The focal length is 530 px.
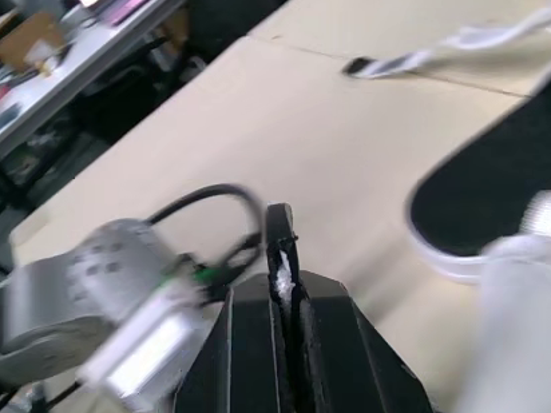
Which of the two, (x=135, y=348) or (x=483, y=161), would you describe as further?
(x=483, y=161)

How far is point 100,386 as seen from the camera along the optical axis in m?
0.182

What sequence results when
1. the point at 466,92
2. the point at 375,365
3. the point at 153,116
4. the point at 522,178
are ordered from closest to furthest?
the point at 375,365, the point at 522,178, the point at 466,92, the point at 153,116

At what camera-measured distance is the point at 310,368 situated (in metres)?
0.069

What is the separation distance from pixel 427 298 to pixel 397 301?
0.016 meters

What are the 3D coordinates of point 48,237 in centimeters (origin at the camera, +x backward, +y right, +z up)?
(-58.4, -26.1, -3.6)

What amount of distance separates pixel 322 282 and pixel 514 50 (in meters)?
0.374

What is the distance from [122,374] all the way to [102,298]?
9.1 cm

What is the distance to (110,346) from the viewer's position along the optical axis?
0.609 feet

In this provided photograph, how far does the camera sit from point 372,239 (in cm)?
33.1

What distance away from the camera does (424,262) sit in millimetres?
299

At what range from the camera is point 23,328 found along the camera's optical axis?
0.273 metres

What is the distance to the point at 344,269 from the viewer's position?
1.067 ft

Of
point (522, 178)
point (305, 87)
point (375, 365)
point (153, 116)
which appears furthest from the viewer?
point (153, 116)

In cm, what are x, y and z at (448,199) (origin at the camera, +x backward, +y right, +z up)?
(-29.7, 9.6, 0.3)

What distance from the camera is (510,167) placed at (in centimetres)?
29.0

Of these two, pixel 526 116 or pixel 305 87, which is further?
pixel 305 87

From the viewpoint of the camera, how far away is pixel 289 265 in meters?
0.089

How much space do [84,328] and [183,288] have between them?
11.7cm

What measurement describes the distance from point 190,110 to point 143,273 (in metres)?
0.402

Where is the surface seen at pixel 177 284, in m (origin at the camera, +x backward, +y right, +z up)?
(-0.193, -0.037, -0.029)

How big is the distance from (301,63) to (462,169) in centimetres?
30.1

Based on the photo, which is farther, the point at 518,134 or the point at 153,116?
the point at 153,116
